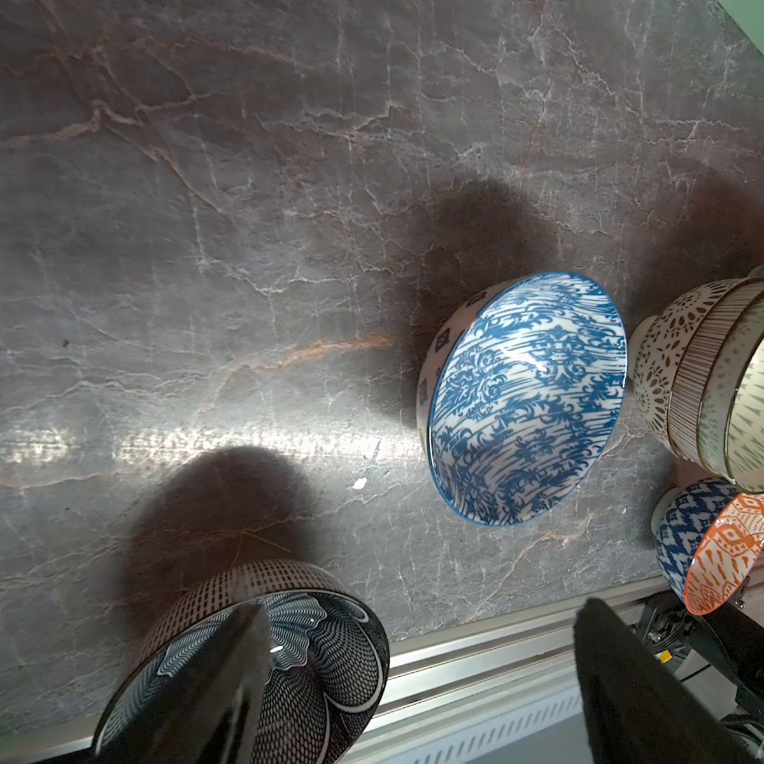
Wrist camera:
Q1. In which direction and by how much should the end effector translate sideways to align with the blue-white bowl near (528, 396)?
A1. Looks like 2.5 inches right.

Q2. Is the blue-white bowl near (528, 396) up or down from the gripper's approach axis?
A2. The gripper should go down.

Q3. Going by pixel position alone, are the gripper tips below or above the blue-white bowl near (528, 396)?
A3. The gripper tips appear below the blue-white bowl near (528, 396) in the image.

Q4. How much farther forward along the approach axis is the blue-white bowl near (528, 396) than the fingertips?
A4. About 6.2 inches, forward only.

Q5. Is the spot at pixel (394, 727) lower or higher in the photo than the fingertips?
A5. The spot at pixel (394, 727) is lower in the photo.

